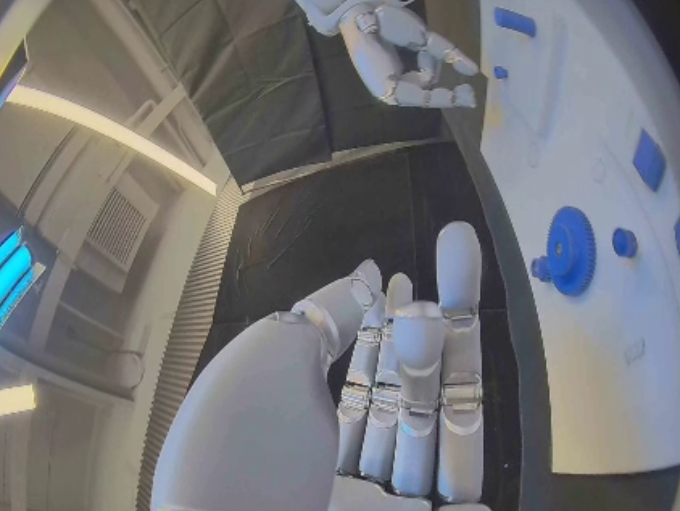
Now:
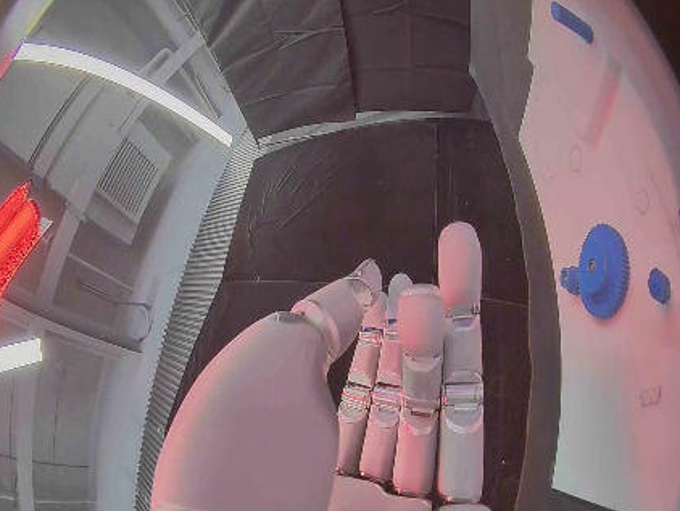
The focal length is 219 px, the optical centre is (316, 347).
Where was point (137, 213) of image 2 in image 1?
[127, 262]
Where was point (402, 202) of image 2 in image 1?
[380, 231]
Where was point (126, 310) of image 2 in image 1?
[118, 358]
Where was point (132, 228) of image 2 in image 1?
[122, 276]
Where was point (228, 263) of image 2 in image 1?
[217, 307]
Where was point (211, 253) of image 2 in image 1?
[201, 299]
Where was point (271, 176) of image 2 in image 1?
[255, 220]
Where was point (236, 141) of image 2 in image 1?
[220, 189]
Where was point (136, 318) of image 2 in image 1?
[128, 366]
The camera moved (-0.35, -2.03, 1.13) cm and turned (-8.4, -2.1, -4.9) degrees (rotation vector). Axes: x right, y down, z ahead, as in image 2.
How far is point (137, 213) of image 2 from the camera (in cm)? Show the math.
Match in image 1: (127, 262)
Lens distortion: too large to triangulate
Depth by eye: about 133.7 cm
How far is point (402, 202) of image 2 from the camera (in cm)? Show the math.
Match in image 1: (380, 231)
Lens distortion: too large to triangulate
Depth by eye: about 77.3 cm
